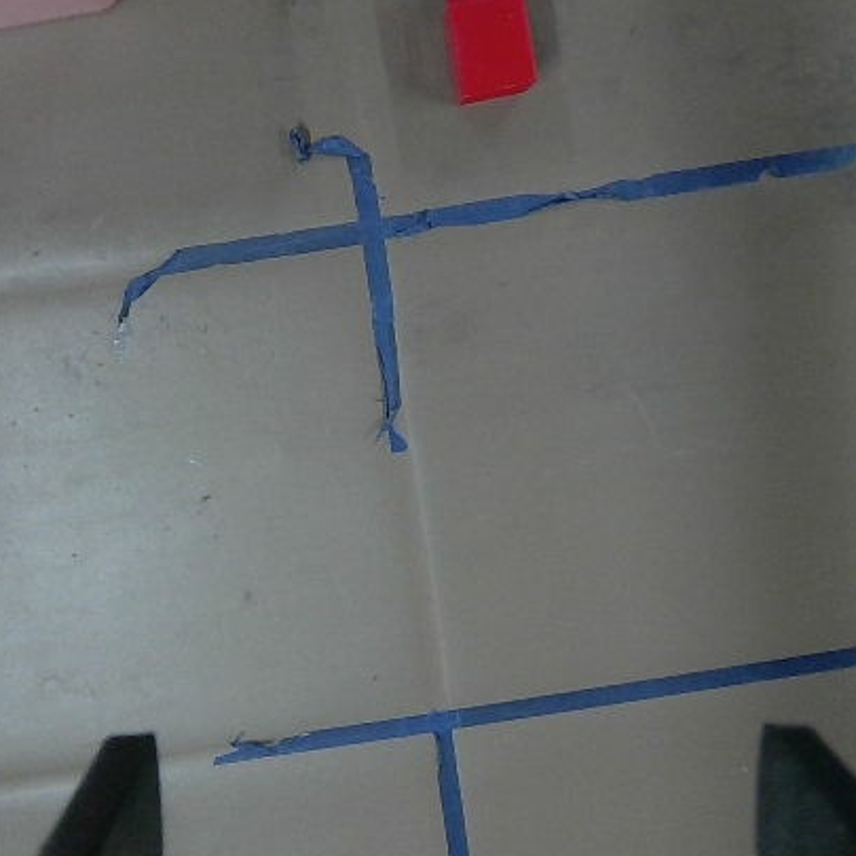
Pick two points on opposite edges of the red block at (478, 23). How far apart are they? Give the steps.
True size ≈ 3.3 cm
Endpoints: (446, 29), (527, 15)
Size in the image = √((527 - 446)² + (29 - 15)²) = 82 px
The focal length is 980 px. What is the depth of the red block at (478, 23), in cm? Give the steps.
Depth = focal length × true size / size in the image = 980 × 3.3 / 82 = 39.4 cm
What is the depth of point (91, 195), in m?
0.429
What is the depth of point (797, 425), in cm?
46.2
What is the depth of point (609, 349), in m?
0.451
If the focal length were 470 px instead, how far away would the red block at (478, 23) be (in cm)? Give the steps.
Depth = focal length × true size / size in the image = 470 × 3.3 / 82 = 18.9 cm
